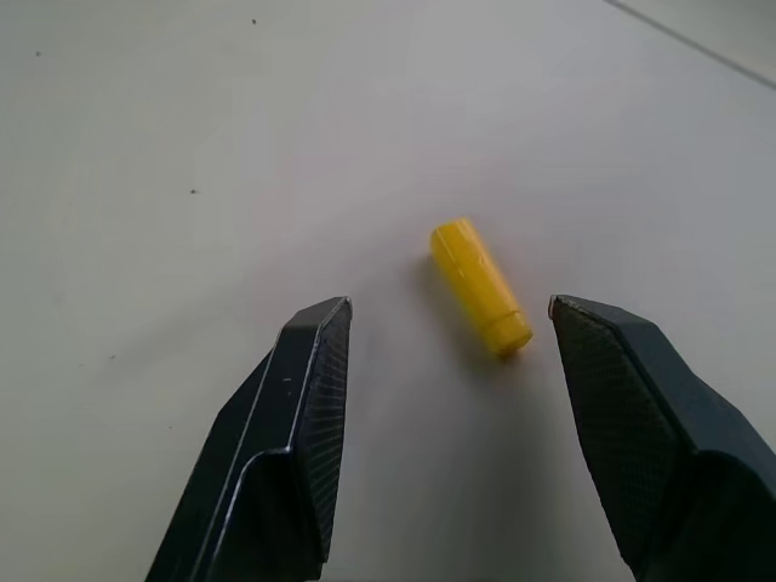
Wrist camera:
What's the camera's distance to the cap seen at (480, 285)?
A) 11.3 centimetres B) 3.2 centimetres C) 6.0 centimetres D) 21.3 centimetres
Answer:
A
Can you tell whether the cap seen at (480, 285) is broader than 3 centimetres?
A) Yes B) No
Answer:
B
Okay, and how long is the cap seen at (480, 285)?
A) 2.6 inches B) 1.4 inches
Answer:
B
